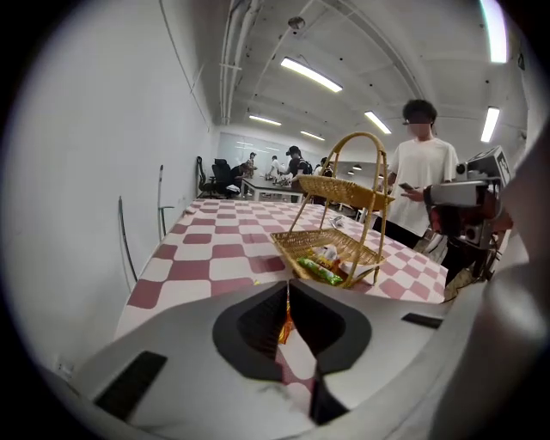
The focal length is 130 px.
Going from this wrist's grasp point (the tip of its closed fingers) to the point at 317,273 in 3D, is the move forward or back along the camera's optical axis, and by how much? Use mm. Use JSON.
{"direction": "forward", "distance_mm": 137}

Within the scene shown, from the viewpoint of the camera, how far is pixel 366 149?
415.7 centimetres

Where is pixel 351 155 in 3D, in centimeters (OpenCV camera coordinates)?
(270.3, -243.7, 470.4)

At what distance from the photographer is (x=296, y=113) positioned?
4411 mm

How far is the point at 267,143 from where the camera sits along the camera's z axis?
5.074 m

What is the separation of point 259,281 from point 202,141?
3808 mm

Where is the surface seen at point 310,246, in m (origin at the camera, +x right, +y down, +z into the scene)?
(0.079, 0.094, 0.385)

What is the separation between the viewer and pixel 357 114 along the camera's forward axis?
342.6cm

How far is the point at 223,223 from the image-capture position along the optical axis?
0.480 m

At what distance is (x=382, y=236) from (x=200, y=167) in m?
3.392

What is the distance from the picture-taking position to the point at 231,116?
4.170m

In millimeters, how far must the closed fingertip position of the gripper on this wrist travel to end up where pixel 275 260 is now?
227

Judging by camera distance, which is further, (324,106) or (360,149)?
(360,149)

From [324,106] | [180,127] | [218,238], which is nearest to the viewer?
[218,238]

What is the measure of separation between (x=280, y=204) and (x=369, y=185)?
516.0 cm

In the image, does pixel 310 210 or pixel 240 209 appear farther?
pixel 310 210

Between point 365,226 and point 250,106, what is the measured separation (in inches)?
226.27

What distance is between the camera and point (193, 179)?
2.481 m

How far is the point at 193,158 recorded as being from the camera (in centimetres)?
229.2

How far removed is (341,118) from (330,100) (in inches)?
44.38

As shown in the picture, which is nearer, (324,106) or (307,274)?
(307,274)

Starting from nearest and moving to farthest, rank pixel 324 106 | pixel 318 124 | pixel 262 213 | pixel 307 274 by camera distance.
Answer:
pixel 307 274
pixel 262 213
pixel 324 106
pixel 318 124

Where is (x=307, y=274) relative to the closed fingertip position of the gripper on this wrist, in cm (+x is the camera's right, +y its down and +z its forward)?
(4.0, 7.3, 15.0)

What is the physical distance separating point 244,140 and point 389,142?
17.949 feet

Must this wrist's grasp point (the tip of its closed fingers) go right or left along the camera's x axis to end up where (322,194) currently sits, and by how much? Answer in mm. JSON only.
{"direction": "right", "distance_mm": 69}

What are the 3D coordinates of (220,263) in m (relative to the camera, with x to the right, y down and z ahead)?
(-0.150, 0.112, 0.273)

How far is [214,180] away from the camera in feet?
9.337
